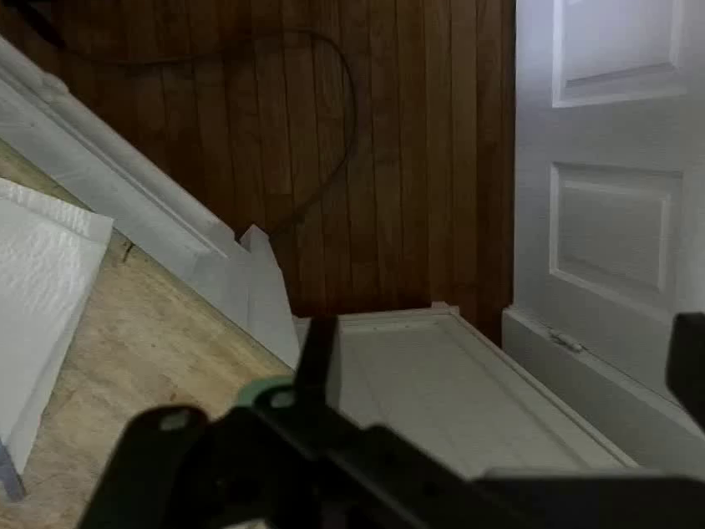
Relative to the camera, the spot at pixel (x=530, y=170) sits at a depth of 4.2 ft.
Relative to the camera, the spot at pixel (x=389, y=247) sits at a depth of 4.5 ft.
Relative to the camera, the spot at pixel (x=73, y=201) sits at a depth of 1.2 ft.
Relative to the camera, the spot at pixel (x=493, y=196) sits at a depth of 4.5 ft.
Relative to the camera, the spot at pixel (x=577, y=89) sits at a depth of 3.6 ft.
